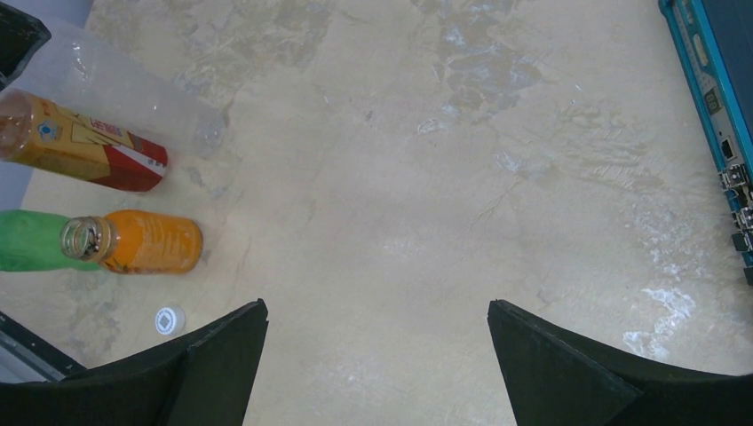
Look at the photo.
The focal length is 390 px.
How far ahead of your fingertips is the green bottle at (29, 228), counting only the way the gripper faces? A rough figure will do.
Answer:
0.19 m
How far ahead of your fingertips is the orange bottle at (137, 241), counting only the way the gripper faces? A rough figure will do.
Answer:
0.16 m
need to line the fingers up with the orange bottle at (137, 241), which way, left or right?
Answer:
left
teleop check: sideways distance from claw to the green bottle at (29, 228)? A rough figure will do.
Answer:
left by 0.34 m
